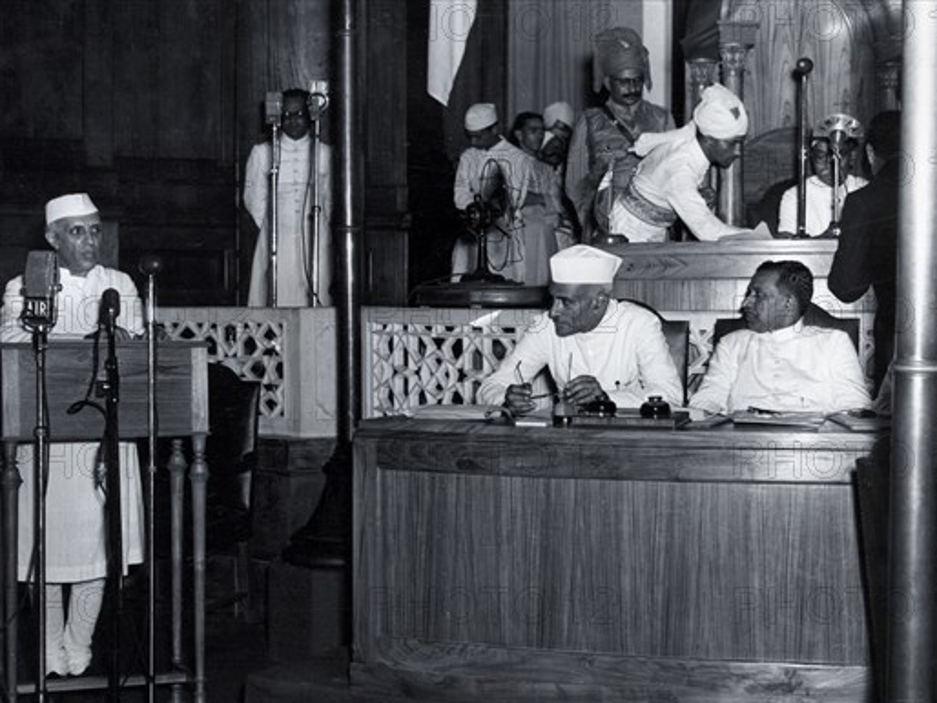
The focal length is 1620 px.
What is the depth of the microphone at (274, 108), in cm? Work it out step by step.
Edge pixels: (273, 91), (273, 124)
Actual size across the view ≈ 21.2 cm
Size in the image = 124 − 91 = 33 px
Depth = focal length × actual size ÷ size in the image = 1620 × 21.2 ÷ 33 = 1040.7 cm
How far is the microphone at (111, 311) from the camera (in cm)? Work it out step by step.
Edge pixels: (106, 288), (112, 334)
Actual size across the view ≈ 14.0 cm
Size in the image = √((112 − 106)² + (334 − 288)²) = 46 px
Depth = focal length × actual size ÷ size in the image = 1620 × 14.0 ÷ 46 = 493.0 cm
